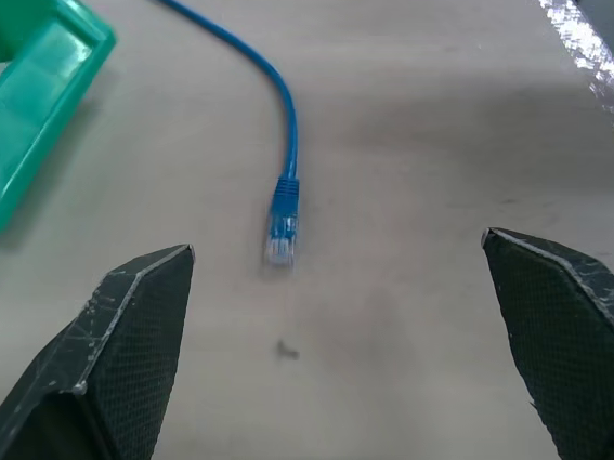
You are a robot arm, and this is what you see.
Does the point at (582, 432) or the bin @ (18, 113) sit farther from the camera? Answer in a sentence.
The bin @ (18, 113) lies farther out.

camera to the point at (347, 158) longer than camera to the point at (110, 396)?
yes

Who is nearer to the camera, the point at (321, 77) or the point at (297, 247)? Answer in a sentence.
The point at (297, 247) is closer.

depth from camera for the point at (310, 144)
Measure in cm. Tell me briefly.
19.9 centimetres from the camera.

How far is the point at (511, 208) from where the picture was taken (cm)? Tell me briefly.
Around 17.4 centimetres.

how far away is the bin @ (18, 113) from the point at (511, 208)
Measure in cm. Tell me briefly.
approx 20.2 centimetres

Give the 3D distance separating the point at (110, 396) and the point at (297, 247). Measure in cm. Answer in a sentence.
I get 11.0 centimetres.

